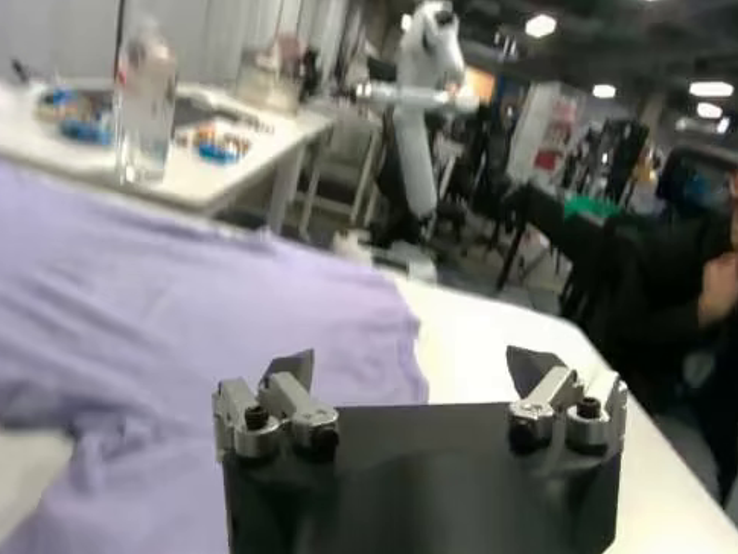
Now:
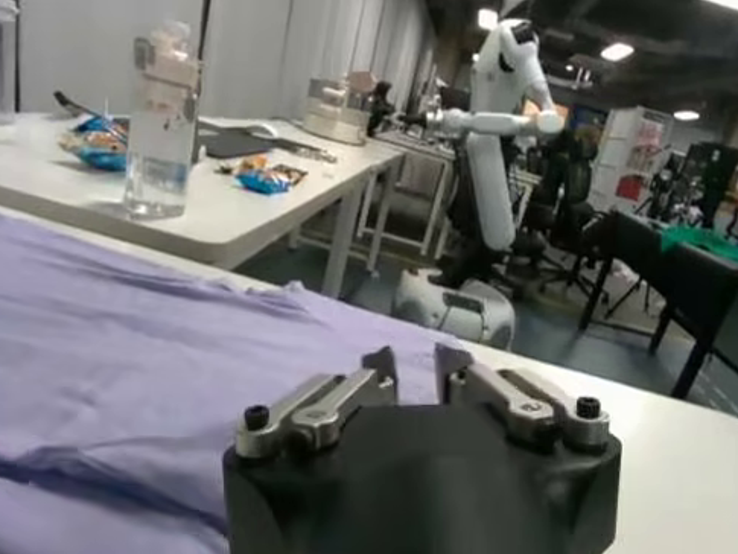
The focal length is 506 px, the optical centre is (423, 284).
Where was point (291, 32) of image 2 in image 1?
out of view
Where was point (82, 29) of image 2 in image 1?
out of view
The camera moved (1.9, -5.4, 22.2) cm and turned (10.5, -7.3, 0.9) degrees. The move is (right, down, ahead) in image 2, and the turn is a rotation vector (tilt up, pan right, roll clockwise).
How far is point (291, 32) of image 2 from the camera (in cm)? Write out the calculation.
In image 1: out of view, so can't triangulate
Depth by eye ≈ 392.3 cm
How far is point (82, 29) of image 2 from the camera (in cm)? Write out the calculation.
In image 1: out of view, so can't triangulate
Depth by eye ≈ 195.1 cm
